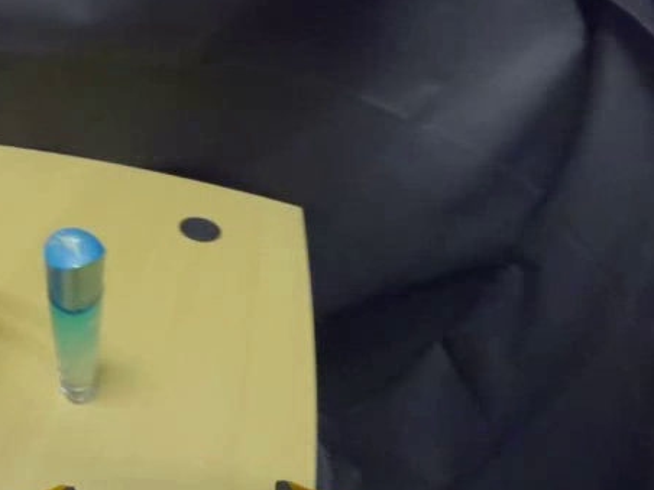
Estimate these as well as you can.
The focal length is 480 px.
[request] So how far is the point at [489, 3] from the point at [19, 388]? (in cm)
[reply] 89.0 centimetres
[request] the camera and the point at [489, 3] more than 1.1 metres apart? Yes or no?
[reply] No
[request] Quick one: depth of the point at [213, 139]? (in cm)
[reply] 71.2 centimetres
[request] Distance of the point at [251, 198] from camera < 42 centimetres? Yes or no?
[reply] No
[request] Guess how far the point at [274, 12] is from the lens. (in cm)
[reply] 58.4 centimetres
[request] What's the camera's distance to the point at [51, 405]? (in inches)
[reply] 12.3 inches
